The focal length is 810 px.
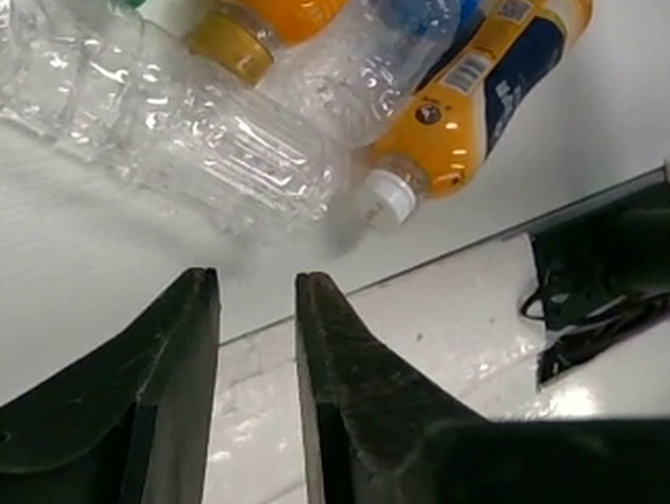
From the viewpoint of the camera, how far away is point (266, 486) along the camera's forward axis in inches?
17.30

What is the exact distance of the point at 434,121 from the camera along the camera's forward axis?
440 millimetres

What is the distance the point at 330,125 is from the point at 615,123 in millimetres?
323

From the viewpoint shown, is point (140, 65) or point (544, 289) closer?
point (140, 65)

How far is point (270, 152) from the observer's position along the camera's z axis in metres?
0.419

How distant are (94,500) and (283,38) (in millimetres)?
344

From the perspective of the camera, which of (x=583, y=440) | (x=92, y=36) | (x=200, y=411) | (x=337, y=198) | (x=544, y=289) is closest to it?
(x=583, y=440)

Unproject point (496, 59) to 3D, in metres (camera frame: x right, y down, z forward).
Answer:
(0.094, -0.112, 0.471)

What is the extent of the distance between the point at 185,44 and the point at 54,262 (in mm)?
122

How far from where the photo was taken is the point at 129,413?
8.3cm

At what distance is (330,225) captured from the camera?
1.519 ft

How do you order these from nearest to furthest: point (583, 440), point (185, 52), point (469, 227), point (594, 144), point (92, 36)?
point (583, 440) → point (92, 36) → point (185, 52) → point (469, 227) → point (594, 144)

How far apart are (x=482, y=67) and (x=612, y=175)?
239 millimetres

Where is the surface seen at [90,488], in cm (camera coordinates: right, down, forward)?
(-2.0, 1.9, 6.5)

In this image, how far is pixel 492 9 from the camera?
0.494 meters

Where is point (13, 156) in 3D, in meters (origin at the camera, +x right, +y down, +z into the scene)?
(-0.140, -0.042, 0.343)

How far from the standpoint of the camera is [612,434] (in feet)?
0.113

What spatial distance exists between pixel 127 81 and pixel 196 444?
276mm

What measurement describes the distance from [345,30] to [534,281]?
25.0cm

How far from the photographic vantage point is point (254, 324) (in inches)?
16.94

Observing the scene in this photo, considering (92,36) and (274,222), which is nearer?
(92,36)

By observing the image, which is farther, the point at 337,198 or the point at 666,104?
the point at 666,104

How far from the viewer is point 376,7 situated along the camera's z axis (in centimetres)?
42.1
